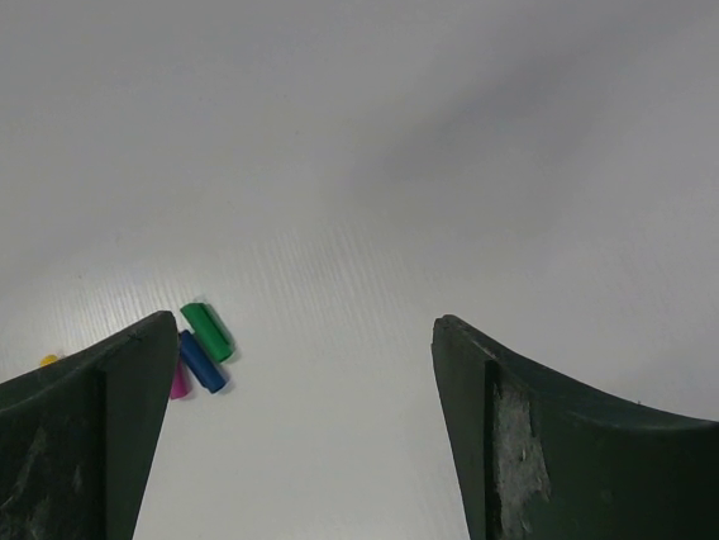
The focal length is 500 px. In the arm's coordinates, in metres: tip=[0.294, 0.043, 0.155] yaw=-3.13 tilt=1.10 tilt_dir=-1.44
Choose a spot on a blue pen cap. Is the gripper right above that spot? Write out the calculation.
Blue pen cap: pixel (194, 356)
Where the gripper would land: (378, 343)
Error right in the picture ≈ -0.111 m
Error up in the picture ≈ -0.008 m
Picture right, in the arm's axes = (cos(yaw), sin(yaw)) = (cos(-3.13), sin(-3.13)) = (-1.000, -0.012)
Picture up, in the arm's axes = (-sin(yaw), cos(yaw)) = (0.012, -1.000)
Move = error right × picture right + error up × picture up = -0.111 × (-1.000, -0.012) + (-0.008) × (0.012, -1.000) = (0.111, 0.009) m
Goal = tip + move = (0.294, 0.043) + (0.111, 0.009) = (0.405, 0.052) m
Length of the move = √(0.111² + 0.009²) = 0.111 m
Lined up (within 0.02 m)? 0.111 ≥ 0.02, so no
